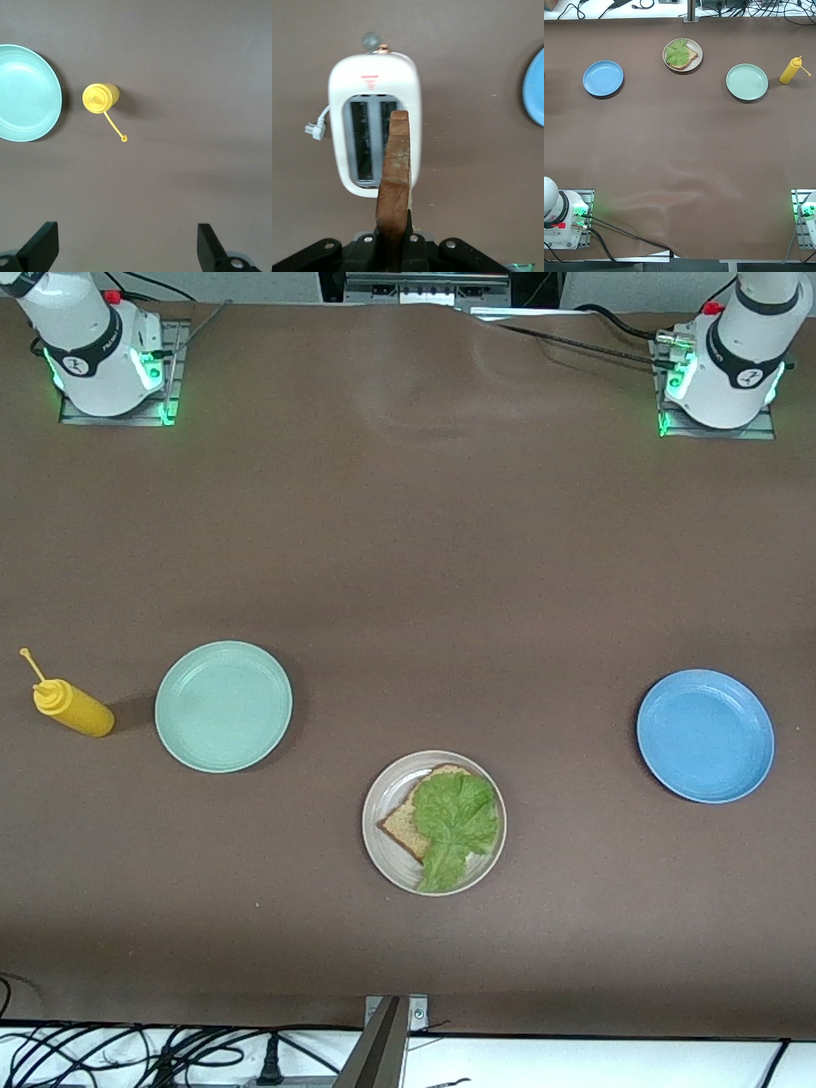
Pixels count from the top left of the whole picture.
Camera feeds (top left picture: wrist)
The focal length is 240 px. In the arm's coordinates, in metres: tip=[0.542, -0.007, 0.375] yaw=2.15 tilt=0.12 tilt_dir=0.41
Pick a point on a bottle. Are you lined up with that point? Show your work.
Bottle: pixel (101, 96)
Spot straight below the gripper: (142, 129)
Error right in the picture ≈ -0.058 m
Error up in the picture ≈ 0.079 m
Picture right, in the arm's axes = (cos(yaw), sin(yaw)) = (cos(2.15), sin(2.15)) = (-0.547, 0.837)
Picture up, in the arm's axes = (-sin(yaw), cos(yaw)) = (-0.837, -0.547)
Move = error right × picture right + error up × picture up = -0.058 × (-0.547, 0.837) + 0.079 × (-0.837, -0.547) = (-0.034, -0.092) m
Goal = tip + move = (0.542, -0.007) + (-0.034, -0.092) = (0.508, -0.099) m
Distance to move = √((-0.034)² + (-0.092)²) = 0.098 m
Lined up (within 0.02 m)? 0.098 ≥ 0.02, so no
